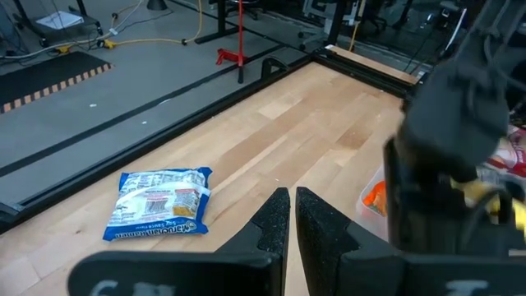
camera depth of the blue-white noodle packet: 0.371 m
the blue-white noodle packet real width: 0.124 m
